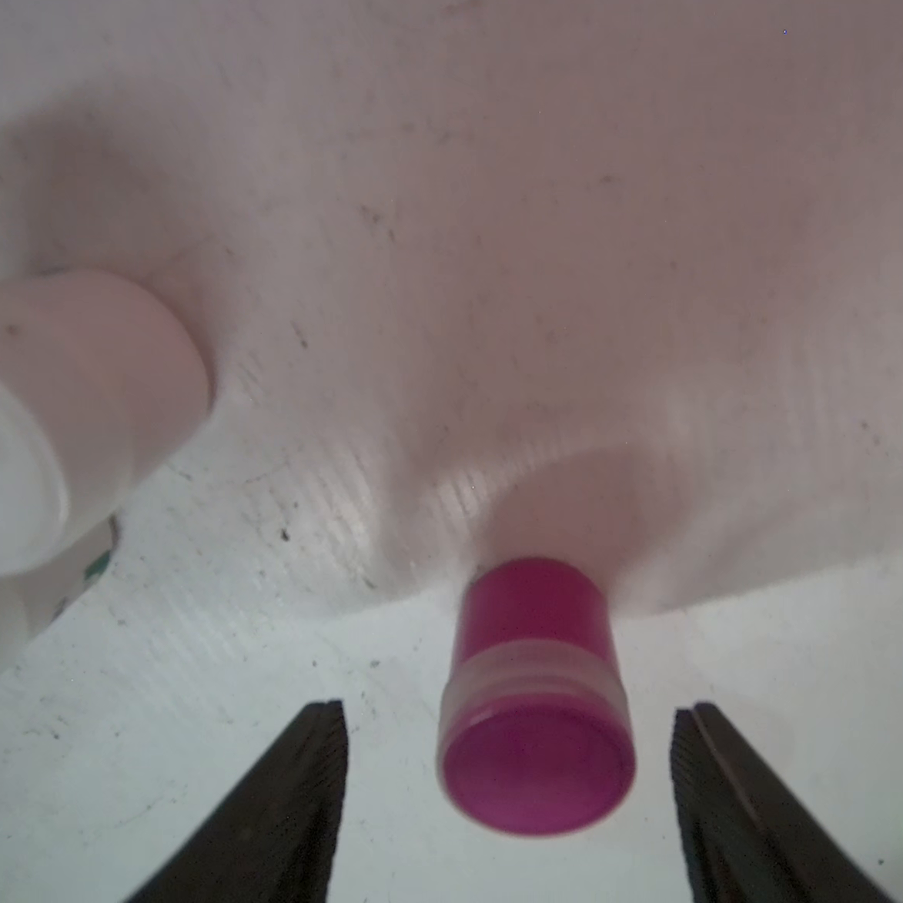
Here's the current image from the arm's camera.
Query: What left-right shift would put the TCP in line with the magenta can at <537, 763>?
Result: Right by 0.2 centimetres.
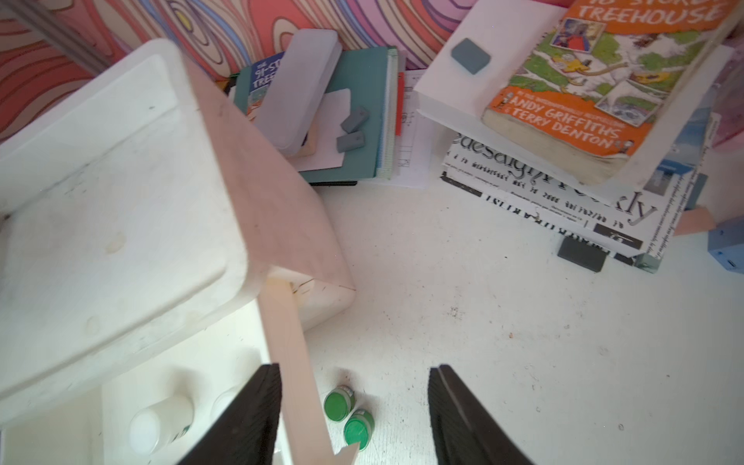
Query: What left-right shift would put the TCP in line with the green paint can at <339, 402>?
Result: Left by 2.9 centimetres.
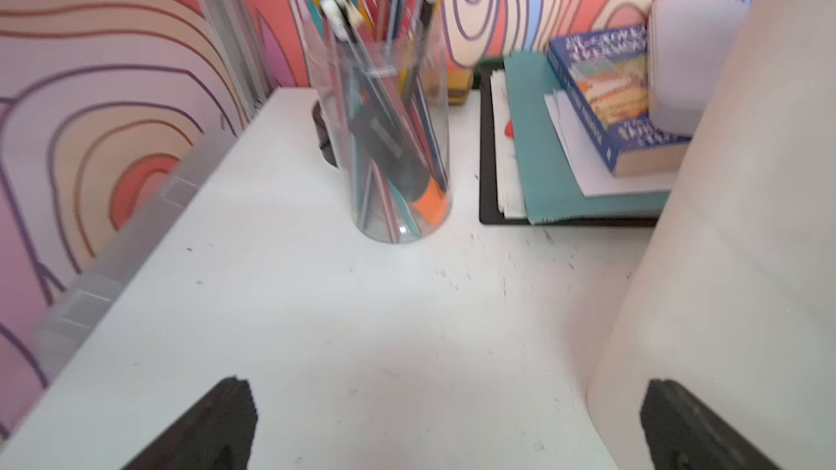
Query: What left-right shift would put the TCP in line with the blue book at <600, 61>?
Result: Right by 14.0 centimetres.
